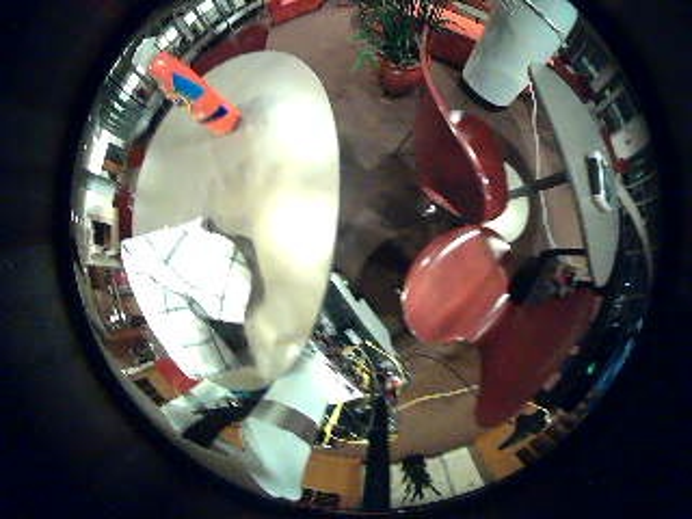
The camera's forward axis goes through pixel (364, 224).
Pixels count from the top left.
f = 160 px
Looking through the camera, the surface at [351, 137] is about 104.1 centimeters away.
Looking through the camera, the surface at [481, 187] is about 17.5 centimeters away.
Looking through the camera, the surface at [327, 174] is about 20.1 centimeters away.
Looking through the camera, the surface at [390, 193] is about 96.8 centimeters away.
